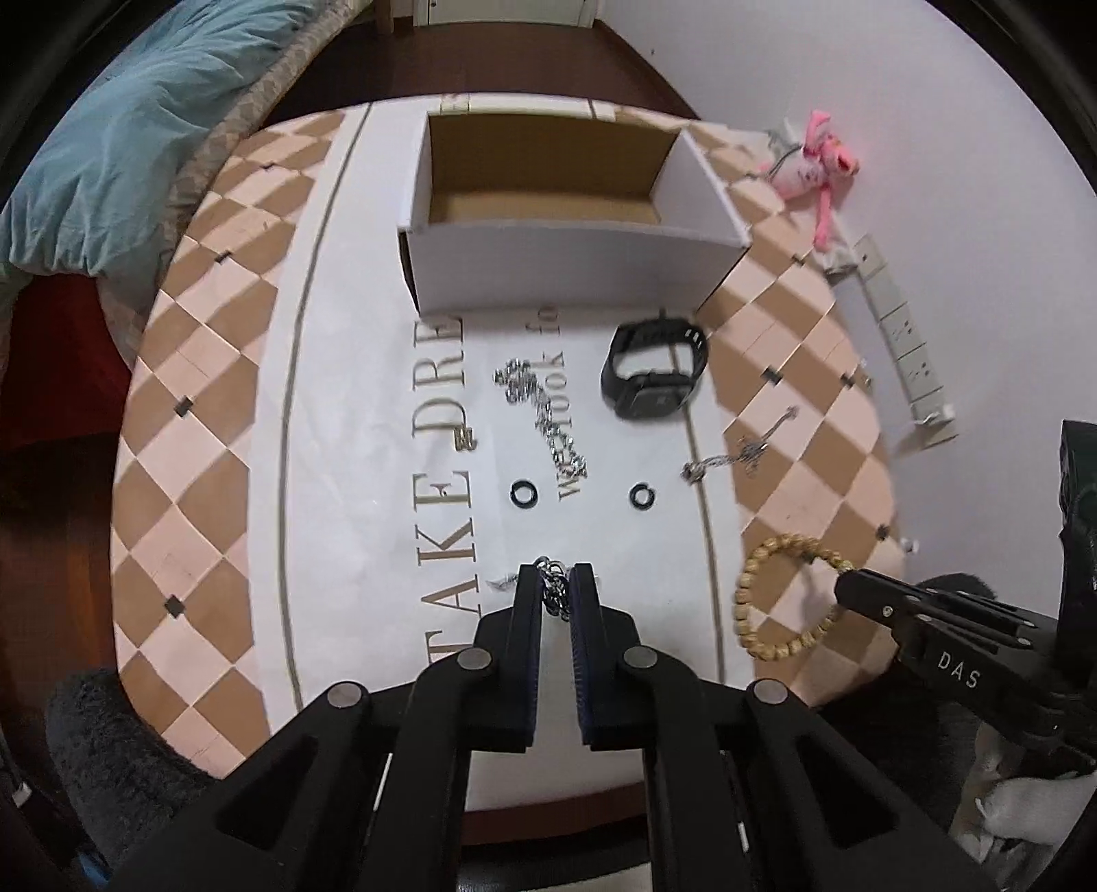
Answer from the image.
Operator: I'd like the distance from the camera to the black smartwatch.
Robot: 219 mm
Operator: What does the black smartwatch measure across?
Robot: 52 mm
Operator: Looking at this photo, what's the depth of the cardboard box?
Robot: 258 mm
